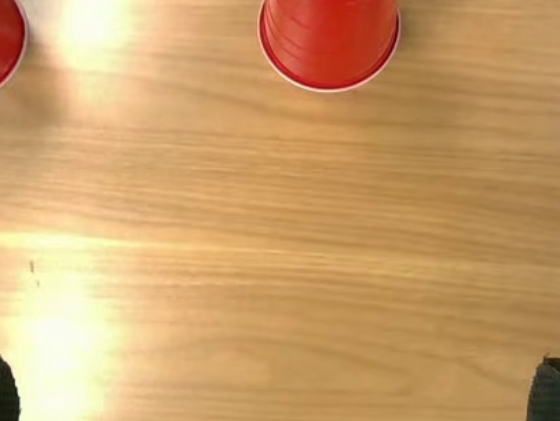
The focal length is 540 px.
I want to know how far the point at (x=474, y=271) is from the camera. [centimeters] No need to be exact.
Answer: approx. 35 cm
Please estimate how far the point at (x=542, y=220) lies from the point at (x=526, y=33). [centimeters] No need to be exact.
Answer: approx. 13 cm
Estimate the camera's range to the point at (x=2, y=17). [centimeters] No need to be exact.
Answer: approx. 35 cm
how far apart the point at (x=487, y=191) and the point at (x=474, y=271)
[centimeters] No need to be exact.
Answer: approx. 5 cm
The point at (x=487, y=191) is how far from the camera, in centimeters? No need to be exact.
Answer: approx. 36 cm
